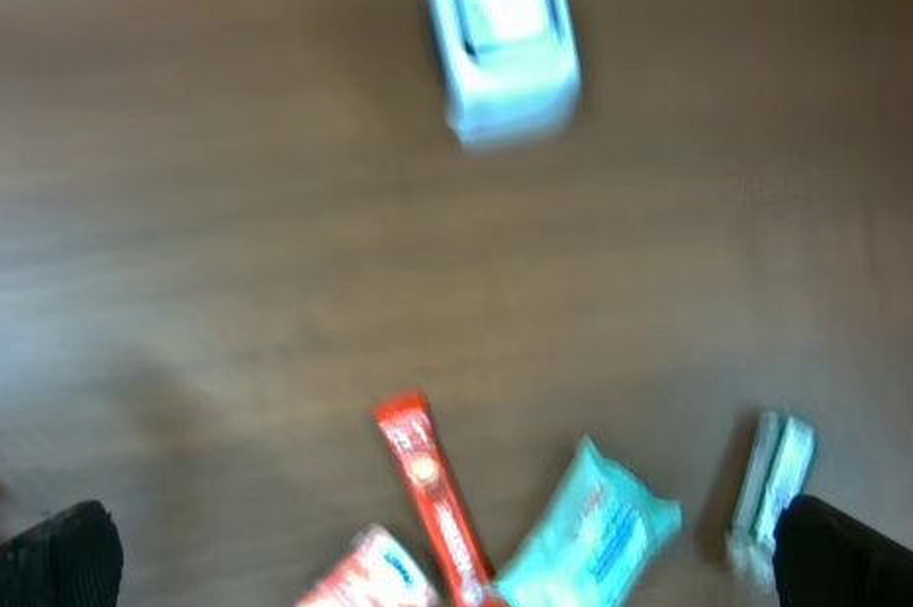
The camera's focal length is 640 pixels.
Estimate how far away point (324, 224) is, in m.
0.46
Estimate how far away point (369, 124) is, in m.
0.48
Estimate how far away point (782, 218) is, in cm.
50.7
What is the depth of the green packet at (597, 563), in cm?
39.3
